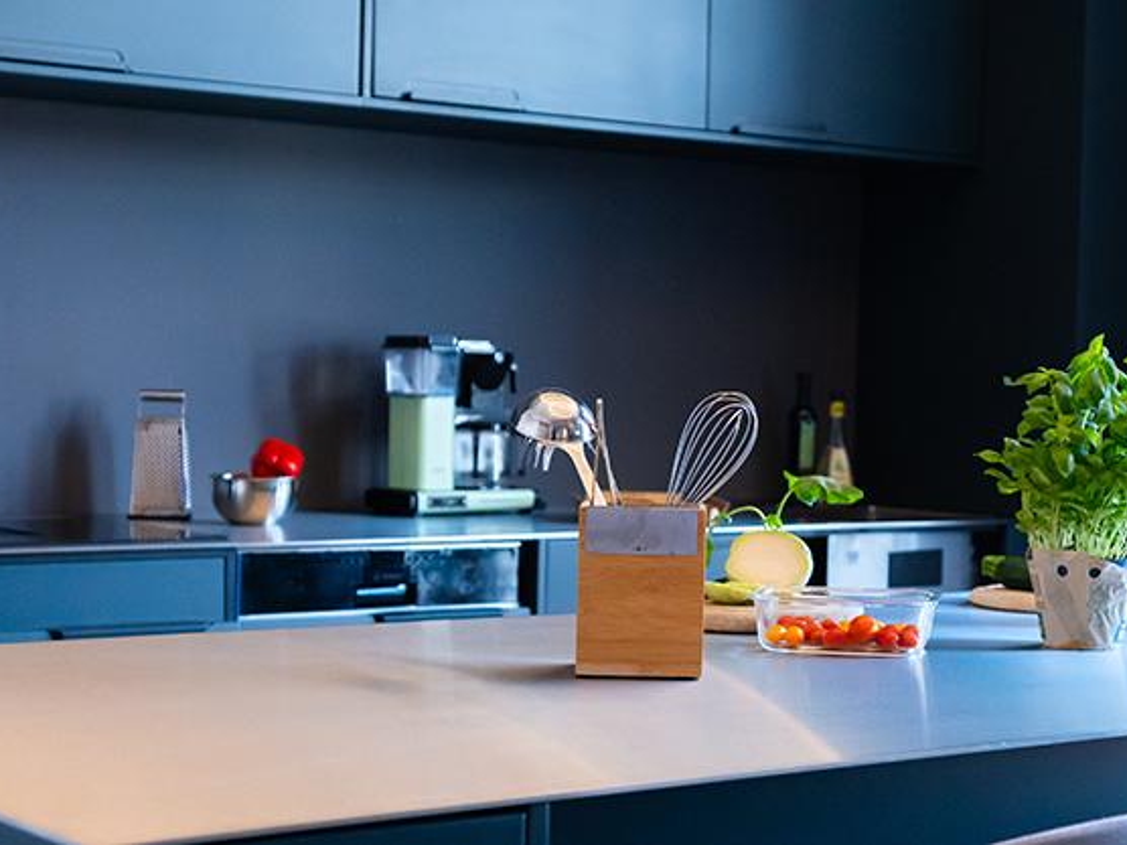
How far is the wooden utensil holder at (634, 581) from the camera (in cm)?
200.2
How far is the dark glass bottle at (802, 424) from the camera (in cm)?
489.8
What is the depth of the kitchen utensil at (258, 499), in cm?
390.6
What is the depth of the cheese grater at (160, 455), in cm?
402.0
